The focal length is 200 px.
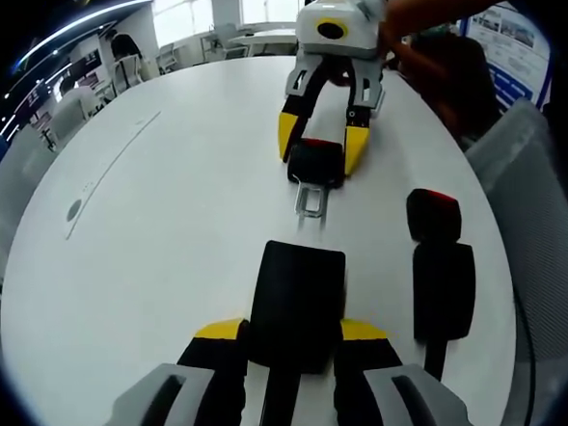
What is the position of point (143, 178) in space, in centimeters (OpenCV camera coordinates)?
(-17.5, -4.5, 20.8)

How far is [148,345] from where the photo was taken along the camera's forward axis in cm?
10.5

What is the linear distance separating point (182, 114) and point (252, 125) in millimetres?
159

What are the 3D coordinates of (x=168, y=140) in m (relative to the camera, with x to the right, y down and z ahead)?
(-0.170, -0.109, 0.253)

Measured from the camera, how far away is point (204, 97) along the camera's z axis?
33.9 cm

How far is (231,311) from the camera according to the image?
0.125 meters

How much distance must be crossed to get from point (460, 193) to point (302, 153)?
203 millimetres

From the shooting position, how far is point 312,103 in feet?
0.659

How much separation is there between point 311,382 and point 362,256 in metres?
0.098

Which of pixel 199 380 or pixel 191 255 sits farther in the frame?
pixel 191 255

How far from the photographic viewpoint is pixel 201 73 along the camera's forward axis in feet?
1.602

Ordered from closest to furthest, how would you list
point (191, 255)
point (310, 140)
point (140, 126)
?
1. point (191, 255)
2. point (310, 140)
3. point (140, 126)

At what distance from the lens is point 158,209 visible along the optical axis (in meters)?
0.178

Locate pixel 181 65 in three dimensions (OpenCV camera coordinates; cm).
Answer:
(-220.2, -323.0, 313.6)

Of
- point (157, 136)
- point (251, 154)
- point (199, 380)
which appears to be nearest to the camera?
point (199, 380)

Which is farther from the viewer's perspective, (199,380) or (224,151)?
(224,151)

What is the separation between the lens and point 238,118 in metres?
0.270

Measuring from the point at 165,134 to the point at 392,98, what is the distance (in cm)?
42.8

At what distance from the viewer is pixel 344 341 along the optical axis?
0.244 ft

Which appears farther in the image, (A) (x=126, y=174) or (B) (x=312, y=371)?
(A) (x=126, y=174)

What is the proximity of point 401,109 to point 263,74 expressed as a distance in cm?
31.6

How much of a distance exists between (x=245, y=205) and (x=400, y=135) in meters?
0.236

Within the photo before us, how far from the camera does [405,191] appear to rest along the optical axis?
0.182 meters
